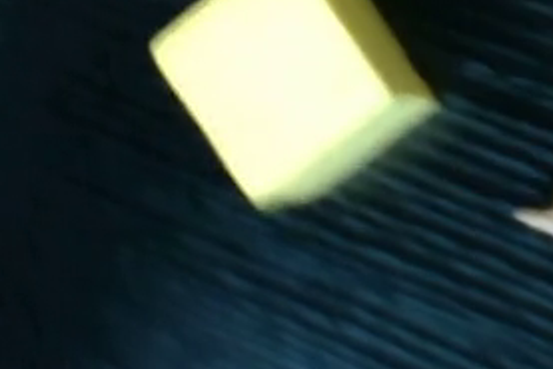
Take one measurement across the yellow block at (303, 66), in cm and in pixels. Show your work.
Real size ~ 4.4 cm
Endpoints: (205, 133), (379, 16)
Size in pixels = sqrt((379 - 205)**2 + (133 - 16)**2) = 210 px
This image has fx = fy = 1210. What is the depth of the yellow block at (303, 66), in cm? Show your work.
Distance = focal length * real size / size in pixels = 1210 * 4.4 / 210 = 25.4 cm
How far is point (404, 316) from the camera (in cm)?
26.9
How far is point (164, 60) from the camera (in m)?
0.240
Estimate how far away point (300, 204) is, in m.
0.271
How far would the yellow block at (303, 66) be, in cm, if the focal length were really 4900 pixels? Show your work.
Distance = focal length * real size / size in pixels = 4900 * 4.4 / 210 = 102.7 cm
